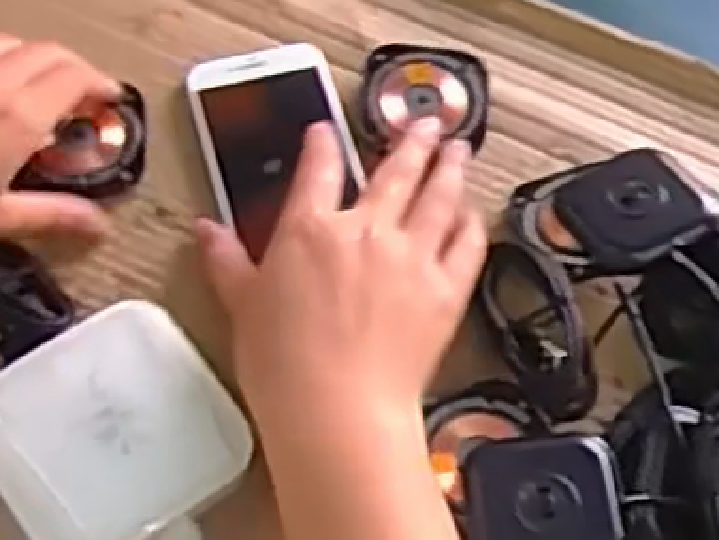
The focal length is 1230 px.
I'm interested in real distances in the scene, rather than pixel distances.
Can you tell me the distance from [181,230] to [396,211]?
4.09 inches

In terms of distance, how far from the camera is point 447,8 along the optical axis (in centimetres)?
60.9

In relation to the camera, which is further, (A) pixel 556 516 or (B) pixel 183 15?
(B) pixel 183 15

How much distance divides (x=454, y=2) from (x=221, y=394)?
0.799ft

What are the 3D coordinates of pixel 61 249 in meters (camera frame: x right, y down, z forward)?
(-0.130, -0.009, 0.535)

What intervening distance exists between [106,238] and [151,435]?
0.343 feet

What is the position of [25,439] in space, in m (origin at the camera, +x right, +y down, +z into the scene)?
(-0.127, 0.064, 0.471)

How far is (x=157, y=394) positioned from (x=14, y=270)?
94mm

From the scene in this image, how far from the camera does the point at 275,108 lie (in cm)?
58.1

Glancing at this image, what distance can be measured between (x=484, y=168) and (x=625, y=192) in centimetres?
7.2

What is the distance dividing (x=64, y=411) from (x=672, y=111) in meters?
0.313

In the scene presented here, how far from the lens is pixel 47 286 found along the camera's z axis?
1.720ft

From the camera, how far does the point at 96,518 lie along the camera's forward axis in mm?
462

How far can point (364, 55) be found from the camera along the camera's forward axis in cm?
59.2

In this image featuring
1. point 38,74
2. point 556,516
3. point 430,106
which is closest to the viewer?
point 556,516

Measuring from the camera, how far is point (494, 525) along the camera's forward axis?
18.18 inches

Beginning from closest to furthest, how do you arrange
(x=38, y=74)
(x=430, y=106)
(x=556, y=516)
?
(x=556, y=516) < (x=38, y=74) < (x=430, y=106)

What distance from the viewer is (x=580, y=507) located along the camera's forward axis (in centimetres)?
47.0

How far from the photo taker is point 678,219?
517 mm

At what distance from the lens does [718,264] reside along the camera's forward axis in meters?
0.503

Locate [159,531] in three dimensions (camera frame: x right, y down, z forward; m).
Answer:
(-0.075, 0.098, 0.469)

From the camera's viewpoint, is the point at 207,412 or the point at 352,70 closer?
the point at 207,412
